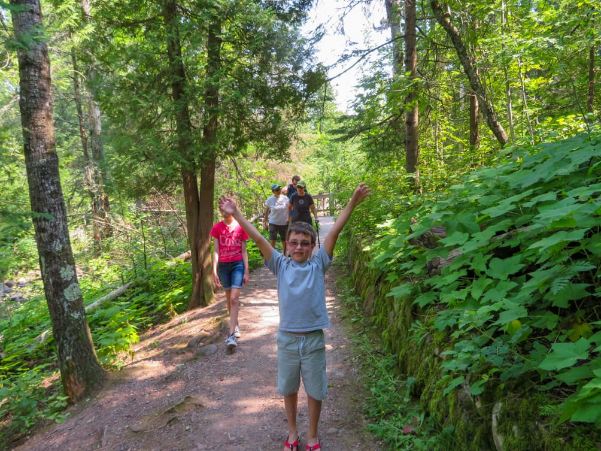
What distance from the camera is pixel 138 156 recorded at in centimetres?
600

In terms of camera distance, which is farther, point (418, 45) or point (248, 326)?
point (418, 45)

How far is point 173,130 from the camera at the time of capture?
634cm

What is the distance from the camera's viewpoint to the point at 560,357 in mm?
1708

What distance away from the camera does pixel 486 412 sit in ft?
7.70

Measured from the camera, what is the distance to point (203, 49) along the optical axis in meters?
6.27

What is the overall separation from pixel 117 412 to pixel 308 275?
3284 mm

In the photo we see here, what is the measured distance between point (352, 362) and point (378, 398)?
3.12 feet

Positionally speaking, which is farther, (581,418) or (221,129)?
(221,129)

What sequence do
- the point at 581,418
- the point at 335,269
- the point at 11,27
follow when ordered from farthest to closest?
1. the point at 335,269
2. the point at 11,27
3. the point at 581,418

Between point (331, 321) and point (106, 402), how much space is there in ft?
11.0

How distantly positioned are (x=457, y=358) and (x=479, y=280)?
57 centimetres

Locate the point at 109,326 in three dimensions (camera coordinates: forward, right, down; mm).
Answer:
(5922, -3270, 1723)

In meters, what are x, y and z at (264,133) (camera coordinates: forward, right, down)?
(7.13, -0.75, -1.91)

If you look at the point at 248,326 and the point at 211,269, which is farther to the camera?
the point at 211,269

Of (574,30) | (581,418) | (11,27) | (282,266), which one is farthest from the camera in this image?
(574,30)

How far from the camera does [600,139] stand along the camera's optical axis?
336 centimetres

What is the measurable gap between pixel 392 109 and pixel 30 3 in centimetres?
604

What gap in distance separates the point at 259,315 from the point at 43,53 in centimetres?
514

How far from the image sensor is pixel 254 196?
42.3ft

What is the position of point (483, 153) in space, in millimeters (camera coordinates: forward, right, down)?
(7846, 3996, -1587)

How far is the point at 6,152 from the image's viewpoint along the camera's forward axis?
3.62m

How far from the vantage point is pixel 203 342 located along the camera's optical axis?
5.60 meters
